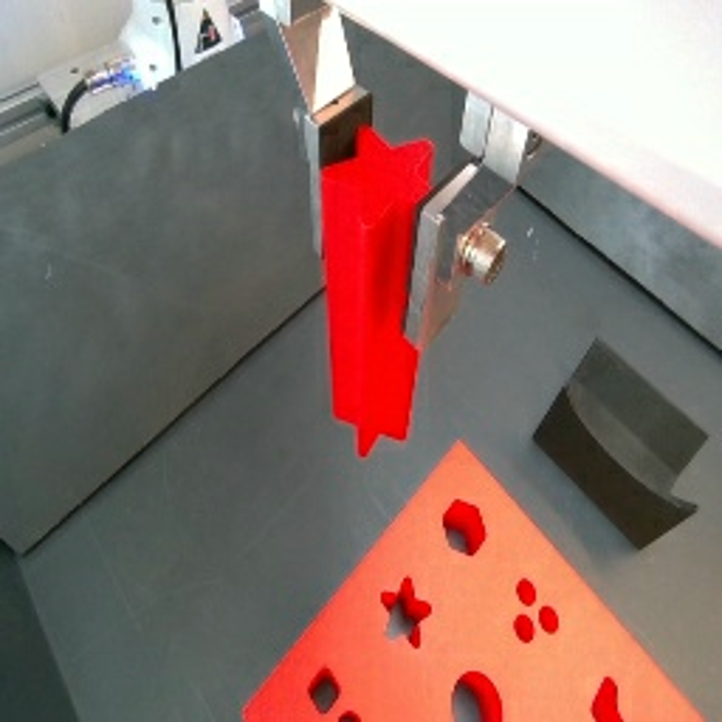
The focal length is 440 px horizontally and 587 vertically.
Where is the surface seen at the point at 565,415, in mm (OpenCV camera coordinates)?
(192, 35, 396)

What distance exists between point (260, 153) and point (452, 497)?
296 mm

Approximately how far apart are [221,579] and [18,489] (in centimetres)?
16.9

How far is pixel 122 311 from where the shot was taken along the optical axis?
1.193ft

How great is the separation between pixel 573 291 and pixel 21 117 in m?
0.763

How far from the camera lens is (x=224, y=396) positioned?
44.8 cm

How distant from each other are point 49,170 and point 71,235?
1.41 inches

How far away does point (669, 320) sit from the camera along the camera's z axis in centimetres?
52.1

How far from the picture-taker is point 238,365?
0.465 m

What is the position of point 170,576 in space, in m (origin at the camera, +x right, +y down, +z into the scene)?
(-0.154, 0.135, 0.371)

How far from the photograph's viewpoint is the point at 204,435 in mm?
428

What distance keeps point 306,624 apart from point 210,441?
0.158 m

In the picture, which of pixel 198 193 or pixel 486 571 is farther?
pixel 198 193

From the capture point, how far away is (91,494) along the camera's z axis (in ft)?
1.305

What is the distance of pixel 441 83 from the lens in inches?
22.07

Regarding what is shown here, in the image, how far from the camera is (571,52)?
68 mm

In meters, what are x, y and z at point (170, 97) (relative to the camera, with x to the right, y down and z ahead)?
(-0.142, -0.156, 0.341)

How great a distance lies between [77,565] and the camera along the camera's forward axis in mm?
371

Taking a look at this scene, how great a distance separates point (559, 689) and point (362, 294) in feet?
0.946

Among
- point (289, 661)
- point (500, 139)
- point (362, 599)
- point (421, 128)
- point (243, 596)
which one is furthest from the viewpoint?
point (421, 128)

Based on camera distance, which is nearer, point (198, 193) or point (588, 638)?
point (588, 638)

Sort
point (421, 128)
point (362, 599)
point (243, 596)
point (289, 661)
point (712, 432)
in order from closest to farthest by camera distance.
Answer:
point (289, 661) → point (362, 599) → point (243, 596) → point (712, 432) → point (421, 128)

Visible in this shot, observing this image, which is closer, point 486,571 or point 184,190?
point 486,571
